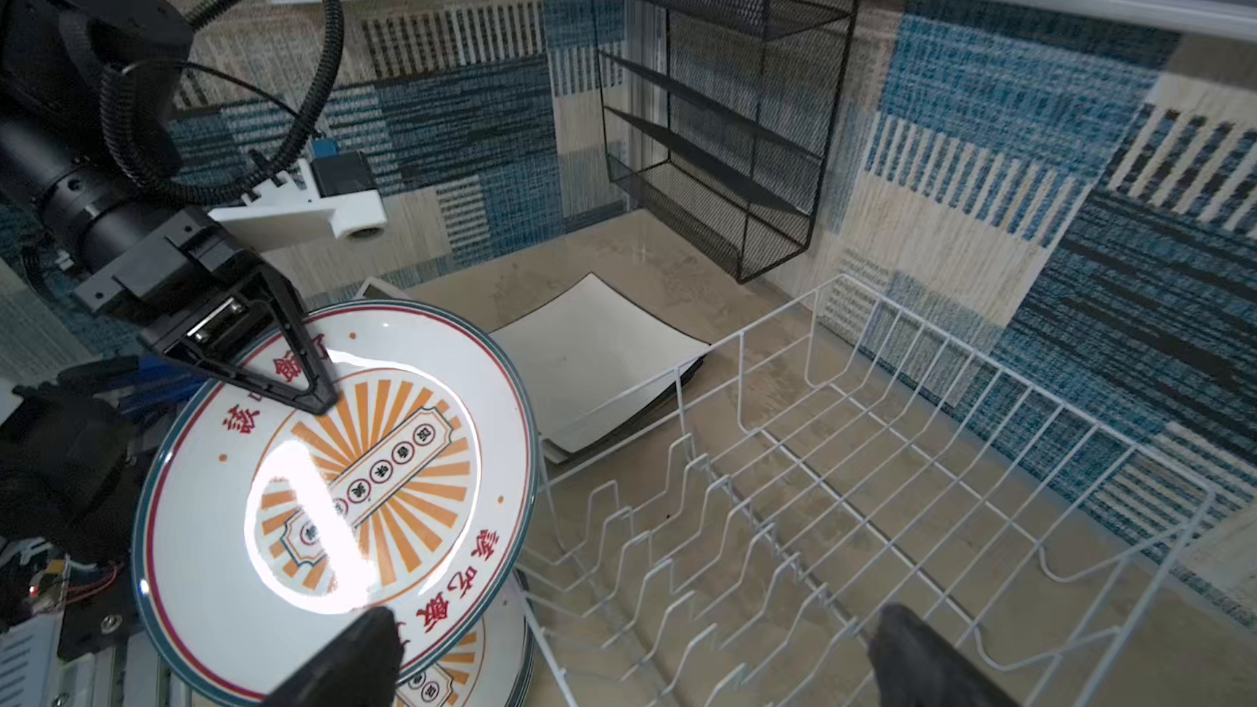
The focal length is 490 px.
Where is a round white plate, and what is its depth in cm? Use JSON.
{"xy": [303, 517], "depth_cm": 26.5}
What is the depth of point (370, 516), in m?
0.266
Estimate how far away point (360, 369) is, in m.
0.294
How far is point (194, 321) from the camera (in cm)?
25.5
